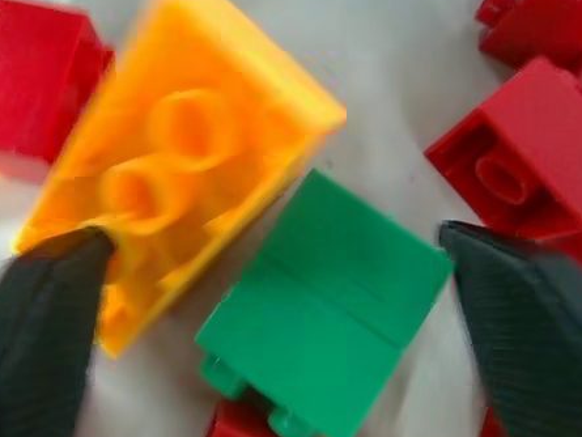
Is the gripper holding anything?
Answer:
No, its dark fingers are open and don't seem to be gripping anything.
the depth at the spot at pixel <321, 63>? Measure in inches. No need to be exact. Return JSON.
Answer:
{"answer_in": 5}
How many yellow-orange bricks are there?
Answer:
Just one.
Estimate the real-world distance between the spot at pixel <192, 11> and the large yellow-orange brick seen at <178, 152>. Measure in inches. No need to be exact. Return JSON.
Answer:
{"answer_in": 1}
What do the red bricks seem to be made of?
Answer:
They seem to be made of plastic.
